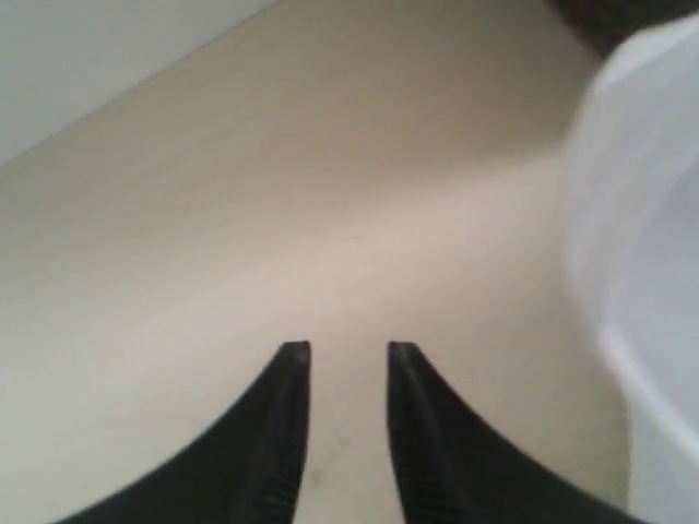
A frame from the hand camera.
- Camera-to-shirt at (x=655, y=274) range, in cm? Return JSON.
- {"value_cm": 23.5}
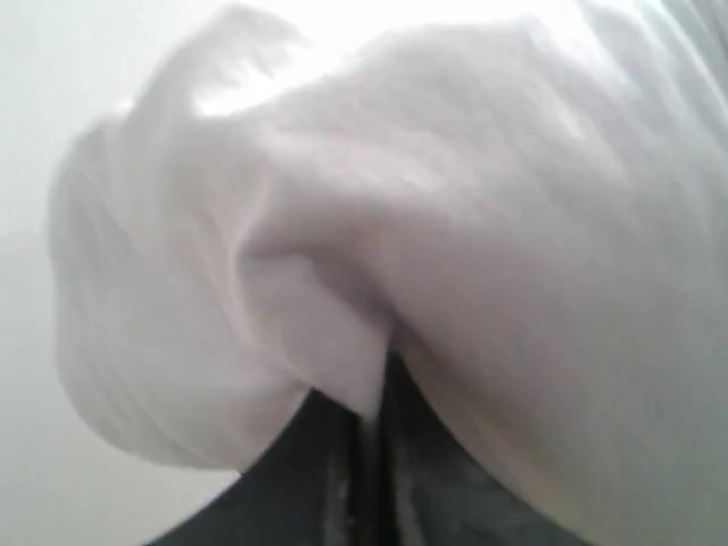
- Camera-to-point at (x=440, y=498) range, in cm? Return JSON.
- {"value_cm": 6.8}
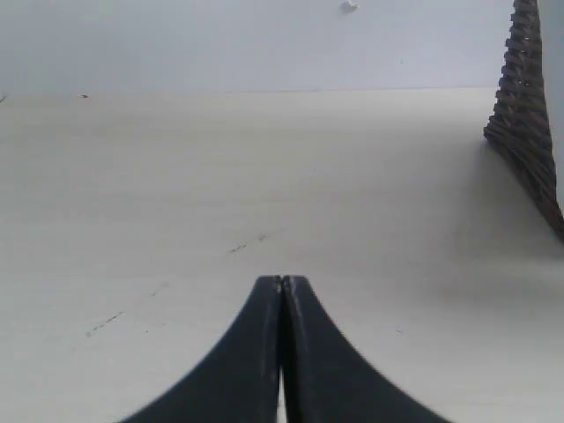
- Camera-to-pale wall at (x=265, y=45) range, in cm? Return JSON.
- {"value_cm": 64.1}
